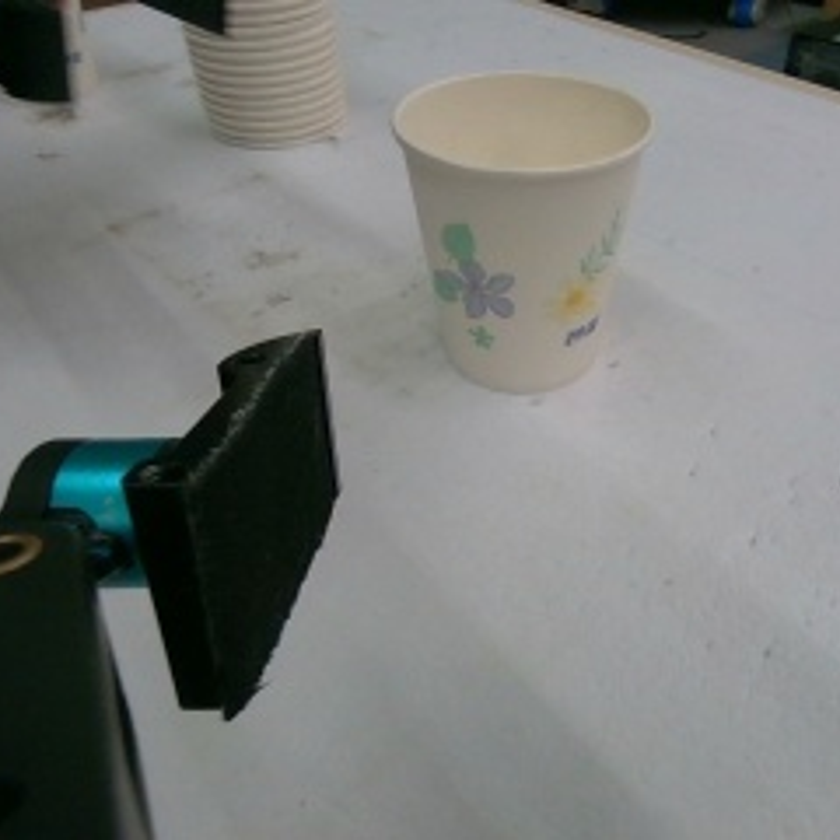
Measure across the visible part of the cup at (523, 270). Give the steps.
True span ~ 9.8 cm
Edges: (523, 75), (523, 390)
Span in pixels = 390 - 75 = 315 px
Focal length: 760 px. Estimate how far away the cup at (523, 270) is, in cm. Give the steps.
Distance from the camera = focal length * true span / span in pixels = 760 * 9.8 / 315 = 23.6 cm
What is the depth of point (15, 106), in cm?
41.7
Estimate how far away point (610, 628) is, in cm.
18.5
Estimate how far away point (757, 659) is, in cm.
17.9
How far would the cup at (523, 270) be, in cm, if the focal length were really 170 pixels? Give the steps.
Distance from the camera = focal length * true span / span in pixels = 170 * 9.8 / 315 = 5.3 cm
